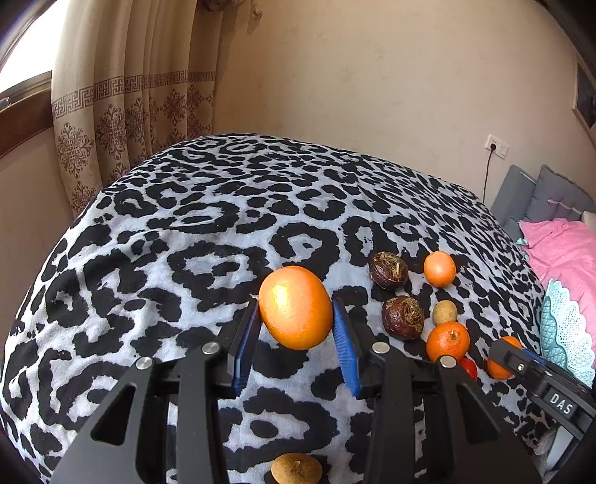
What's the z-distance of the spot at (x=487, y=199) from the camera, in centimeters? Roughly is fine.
Around 100cm
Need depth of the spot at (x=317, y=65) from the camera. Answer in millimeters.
Around 801mm
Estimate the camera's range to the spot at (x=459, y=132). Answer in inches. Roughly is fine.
Around 33in
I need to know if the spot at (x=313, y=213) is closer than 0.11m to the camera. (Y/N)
N
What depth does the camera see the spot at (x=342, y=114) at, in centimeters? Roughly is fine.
Around 93cm
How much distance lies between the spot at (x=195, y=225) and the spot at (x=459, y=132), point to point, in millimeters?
Around 1268mm
